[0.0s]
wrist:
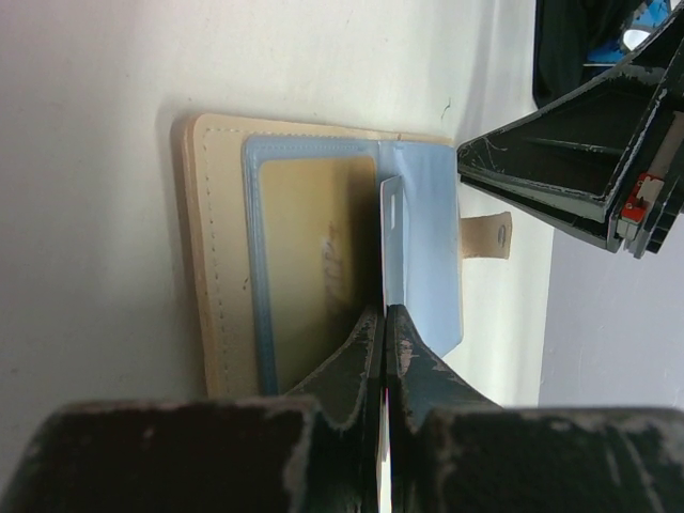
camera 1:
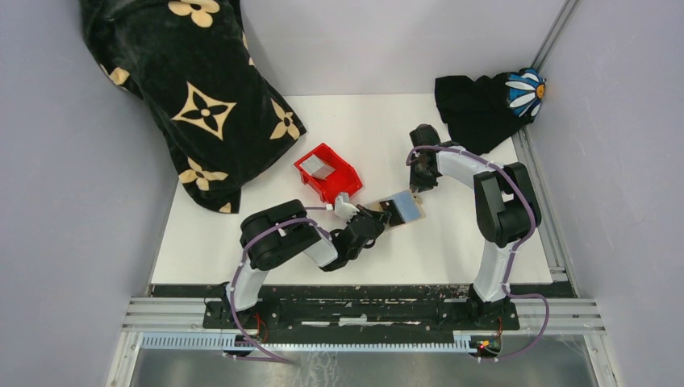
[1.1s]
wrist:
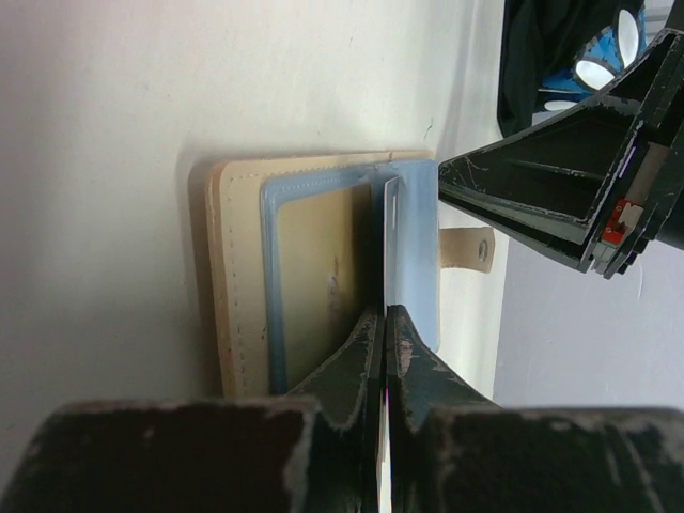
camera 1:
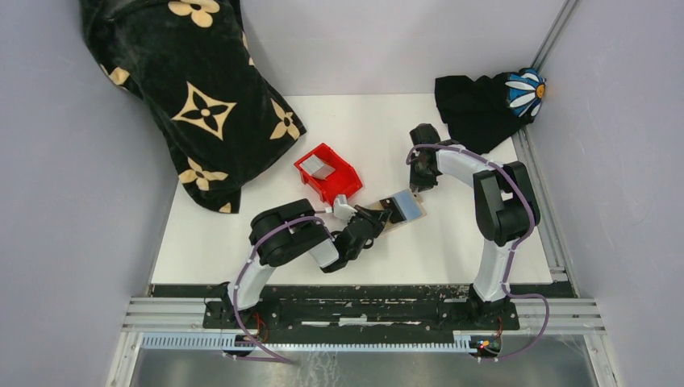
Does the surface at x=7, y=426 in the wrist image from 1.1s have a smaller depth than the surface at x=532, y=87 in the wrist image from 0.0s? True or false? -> true
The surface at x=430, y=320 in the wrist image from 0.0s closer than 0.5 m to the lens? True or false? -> true
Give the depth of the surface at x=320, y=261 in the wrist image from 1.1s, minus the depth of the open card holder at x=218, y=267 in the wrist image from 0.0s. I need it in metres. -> 0.024 m
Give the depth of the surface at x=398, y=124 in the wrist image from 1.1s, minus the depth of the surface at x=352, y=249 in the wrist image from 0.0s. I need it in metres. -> 0.036 m
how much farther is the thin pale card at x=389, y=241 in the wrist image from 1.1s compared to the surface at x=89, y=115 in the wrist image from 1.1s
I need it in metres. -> approximately 0.087 m
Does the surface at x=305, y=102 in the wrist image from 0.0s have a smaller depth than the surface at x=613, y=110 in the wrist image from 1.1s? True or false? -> true
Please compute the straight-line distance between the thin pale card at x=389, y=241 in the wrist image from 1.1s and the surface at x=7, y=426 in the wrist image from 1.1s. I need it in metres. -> approximately 0.115 m
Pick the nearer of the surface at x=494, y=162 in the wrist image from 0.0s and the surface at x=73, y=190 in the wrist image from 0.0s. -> the surface at x=73, y=190 in the wrist image from 0.0s
